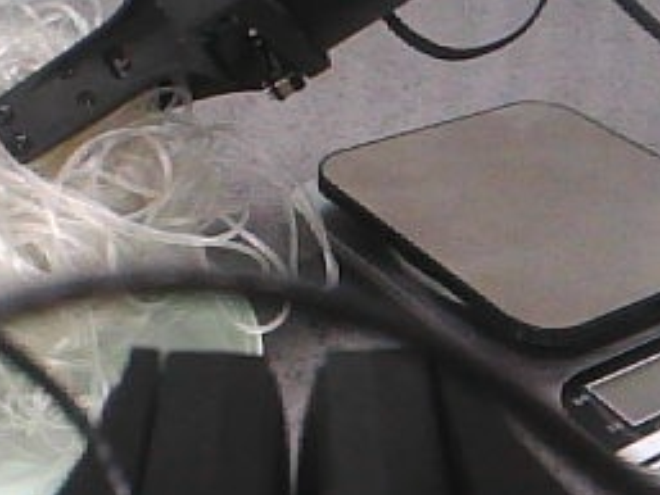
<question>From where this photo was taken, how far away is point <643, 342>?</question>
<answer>17.1 in</answer>
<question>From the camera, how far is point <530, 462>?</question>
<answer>3.7 in</answer>
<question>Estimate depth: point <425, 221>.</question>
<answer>18.3 in</answer>
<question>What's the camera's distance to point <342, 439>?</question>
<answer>4.0 in</answer>
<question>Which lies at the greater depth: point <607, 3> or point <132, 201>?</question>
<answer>Point <607, 3></answer>
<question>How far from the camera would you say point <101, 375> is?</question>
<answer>15.0 in</answer>
